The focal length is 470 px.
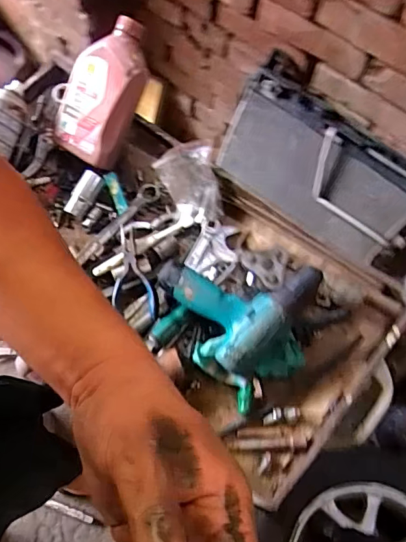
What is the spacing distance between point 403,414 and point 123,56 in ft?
3.339

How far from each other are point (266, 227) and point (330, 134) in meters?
0.333

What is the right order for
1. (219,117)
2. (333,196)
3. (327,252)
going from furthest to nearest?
1. (219,117)
2. (333,196)
3. (327,252)

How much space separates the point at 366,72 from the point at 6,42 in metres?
1.365

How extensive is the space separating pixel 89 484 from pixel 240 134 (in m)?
0.989

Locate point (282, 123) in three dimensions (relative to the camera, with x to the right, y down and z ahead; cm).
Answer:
(16.4, -30.6, 105.6)

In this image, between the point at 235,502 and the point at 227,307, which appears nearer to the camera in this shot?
the point at 235,502

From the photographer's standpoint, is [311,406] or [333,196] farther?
[333,196]

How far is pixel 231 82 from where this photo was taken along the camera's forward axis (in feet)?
3.944

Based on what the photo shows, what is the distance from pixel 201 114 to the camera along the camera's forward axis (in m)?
1.369

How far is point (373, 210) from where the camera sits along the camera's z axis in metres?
1.030

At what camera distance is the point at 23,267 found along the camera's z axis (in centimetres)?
29.4

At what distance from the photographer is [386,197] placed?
39.66 inches

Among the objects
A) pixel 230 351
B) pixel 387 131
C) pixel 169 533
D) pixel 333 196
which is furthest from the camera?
pixel 333 196

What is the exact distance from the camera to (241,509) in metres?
0.212

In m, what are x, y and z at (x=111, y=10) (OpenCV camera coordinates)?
(-0.232, -0.639, 1.235)

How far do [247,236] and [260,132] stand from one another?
41.2 cm

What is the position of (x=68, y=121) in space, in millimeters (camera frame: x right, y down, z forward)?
(-224, -245, 797)

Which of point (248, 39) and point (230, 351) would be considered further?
point (248, 39)

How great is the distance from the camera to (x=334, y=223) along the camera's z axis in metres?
1.080

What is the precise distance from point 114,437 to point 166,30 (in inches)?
46.55

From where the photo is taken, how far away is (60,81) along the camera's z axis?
830 millimetres

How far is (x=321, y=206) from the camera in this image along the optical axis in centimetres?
108.4
